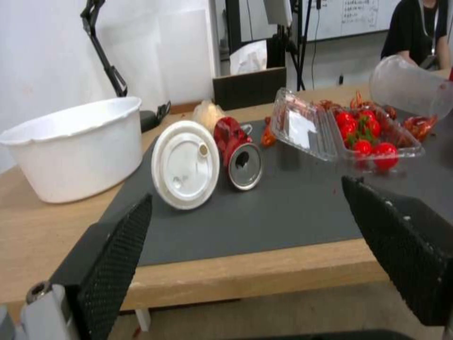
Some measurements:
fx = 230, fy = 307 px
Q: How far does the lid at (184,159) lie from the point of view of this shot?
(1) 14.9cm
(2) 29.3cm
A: (2) 29.3cm
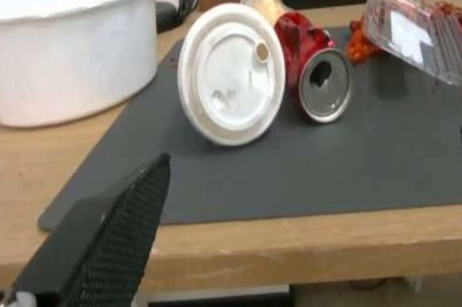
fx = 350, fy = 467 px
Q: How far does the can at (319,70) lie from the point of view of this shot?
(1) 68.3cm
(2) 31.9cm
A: (2) 31.9cm
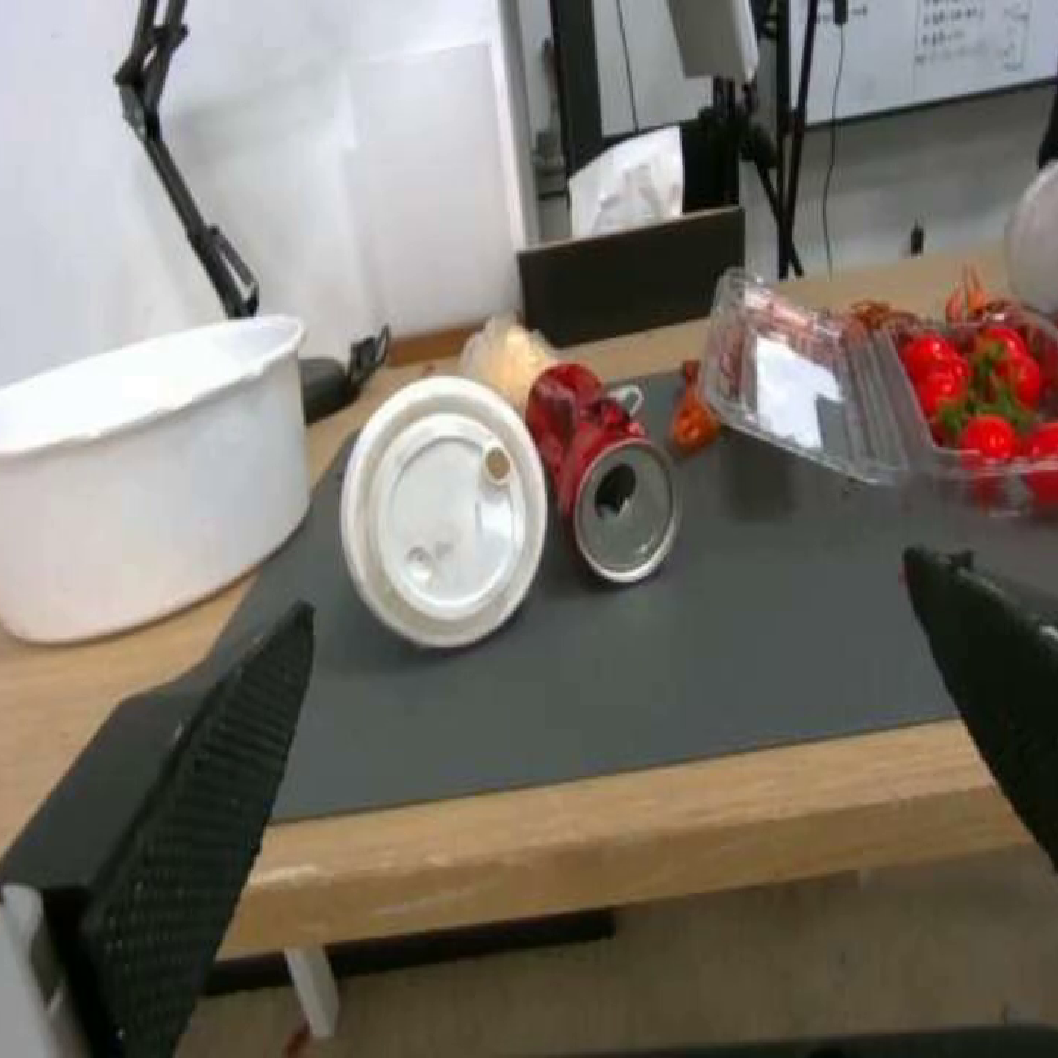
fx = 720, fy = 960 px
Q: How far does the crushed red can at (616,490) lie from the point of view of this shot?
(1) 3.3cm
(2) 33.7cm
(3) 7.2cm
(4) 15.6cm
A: (2) 33.7cm
